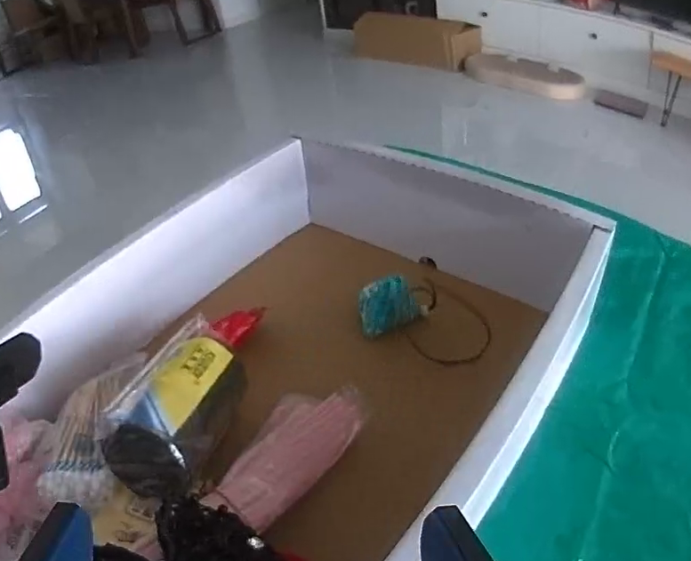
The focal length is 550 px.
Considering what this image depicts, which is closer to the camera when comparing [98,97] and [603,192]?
[603,192]

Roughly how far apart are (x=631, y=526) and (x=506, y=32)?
2.89 m

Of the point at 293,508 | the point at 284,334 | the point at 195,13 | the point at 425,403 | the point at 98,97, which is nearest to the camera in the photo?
the point at 293,508

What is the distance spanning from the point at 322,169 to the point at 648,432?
1.198 feet

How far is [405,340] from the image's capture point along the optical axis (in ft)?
1.42

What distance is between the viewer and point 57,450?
28.7 cm

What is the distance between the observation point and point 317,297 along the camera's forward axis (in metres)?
0.48

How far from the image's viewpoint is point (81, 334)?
15.05 inches

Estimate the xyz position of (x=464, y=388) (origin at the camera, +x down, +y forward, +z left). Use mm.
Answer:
(76, 393, -89)

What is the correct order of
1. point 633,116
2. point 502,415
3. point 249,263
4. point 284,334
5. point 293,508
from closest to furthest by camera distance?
point 502,415 < point 293,508 < point 284,334 < point 249,263 < point 633,116

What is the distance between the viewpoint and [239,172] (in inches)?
19.25

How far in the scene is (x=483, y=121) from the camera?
217.6 centimetres

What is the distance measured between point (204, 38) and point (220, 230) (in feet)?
12.24

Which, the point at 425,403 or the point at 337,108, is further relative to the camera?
the point at 337,108

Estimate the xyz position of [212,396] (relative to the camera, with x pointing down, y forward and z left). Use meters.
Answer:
(0.071, 0.324, 0.082)

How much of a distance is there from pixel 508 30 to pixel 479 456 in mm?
2935

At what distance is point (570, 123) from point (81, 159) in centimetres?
213.2

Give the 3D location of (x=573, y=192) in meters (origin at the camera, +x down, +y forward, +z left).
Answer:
(-0.312, 1.720, -0.767)

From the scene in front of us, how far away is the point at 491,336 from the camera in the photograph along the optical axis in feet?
1.41

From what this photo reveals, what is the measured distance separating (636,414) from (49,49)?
15.473 ft

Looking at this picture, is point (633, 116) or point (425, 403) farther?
point (633, 116)

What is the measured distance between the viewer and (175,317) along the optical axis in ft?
1.51

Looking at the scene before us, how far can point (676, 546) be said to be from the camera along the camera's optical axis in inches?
11.02
